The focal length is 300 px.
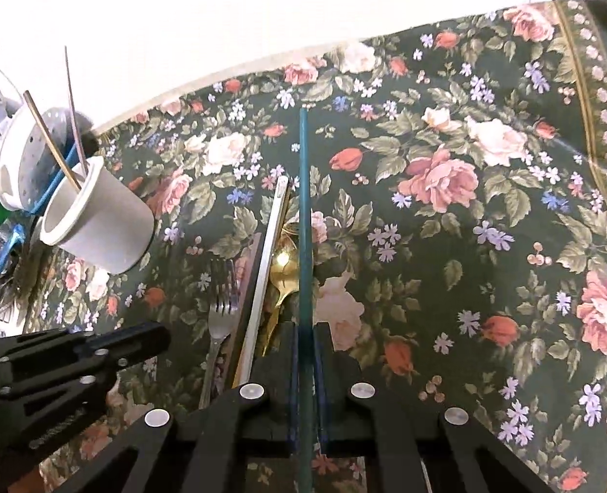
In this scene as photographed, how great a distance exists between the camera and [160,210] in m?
0.289

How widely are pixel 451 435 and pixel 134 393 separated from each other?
24.5cm

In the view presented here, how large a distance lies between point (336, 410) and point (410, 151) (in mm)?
209

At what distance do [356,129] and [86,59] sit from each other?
41.0 cm

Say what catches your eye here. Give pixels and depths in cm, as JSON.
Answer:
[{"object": "fork", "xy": [221, 312], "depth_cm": 21.2}]

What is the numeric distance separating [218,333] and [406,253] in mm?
141

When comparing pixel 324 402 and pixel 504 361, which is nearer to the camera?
pixel 324 402

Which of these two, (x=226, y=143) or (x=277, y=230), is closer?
(x=277, y=230)

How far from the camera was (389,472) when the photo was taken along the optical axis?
0.147 feet

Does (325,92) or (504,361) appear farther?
(325,92)

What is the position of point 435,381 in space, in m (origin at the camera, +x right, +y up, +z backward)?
(0.072, -0.073, -0.141)

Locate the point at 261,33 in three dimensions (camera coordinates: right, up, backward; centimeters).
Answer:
(-4.7, 24.9, -28.4)

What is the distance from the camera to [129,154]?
0.377 meters

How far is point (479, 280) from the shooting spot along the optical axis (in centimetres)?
15.7

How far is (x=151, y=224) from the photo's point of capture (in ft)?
0.898

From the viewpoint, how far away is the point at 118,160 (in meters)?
0.384

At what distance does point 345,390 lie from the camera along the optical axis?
76 mm

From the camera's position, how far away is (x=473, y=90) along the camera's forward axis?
22.3cm
